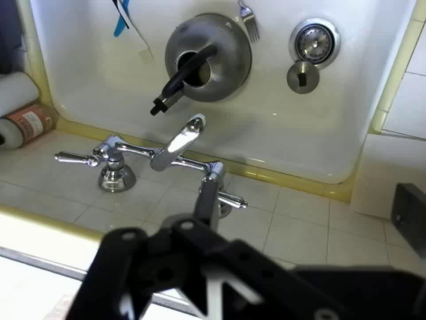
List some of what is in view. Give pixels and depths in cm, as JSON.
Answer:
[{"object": "tap nozzle", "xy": [178, 143], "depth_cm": 50.2}, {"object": "sink", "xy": [294, 142], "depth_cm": 76.4}, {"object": "pump bottles", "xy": [3, 95], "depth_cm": 71.4}, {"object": "orange label", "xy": [31, 124], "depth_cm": 75.7}]

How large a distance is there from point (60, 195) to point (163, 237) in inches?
23.30

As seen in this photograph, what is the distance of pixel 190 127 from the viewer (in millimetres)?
496

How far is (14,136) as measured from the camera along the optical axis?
727 millimetres

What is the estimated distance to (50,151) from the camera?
0.759m

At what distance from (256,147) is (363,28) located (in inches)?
13.22

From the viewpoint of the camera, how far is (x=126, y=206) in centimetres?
62.9

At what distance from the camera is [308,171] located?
27.55 inches

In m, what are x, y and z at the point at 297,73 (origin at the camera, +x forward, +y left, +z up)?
(0.733, -0.195, 0.198)

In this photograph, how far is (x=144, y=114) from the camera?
838mm

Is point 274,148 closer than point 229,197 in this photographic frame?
No

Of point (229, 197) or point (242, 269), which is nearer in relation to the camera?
point (242, 269)

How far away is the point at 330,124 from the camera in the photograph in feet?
2.518

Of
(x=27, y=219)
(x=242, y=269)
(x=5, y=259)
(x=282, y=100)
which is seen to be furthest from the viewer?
(x=282, y=100)

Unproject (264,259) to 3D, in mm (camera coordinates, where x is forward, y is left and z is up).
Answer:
(90, -14, -28)

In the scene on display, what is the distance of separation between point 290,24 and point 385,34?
0.203 m

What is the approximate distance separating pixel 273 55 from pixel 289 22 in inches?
3.05

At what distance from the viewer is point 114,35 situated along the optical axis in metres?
0.849
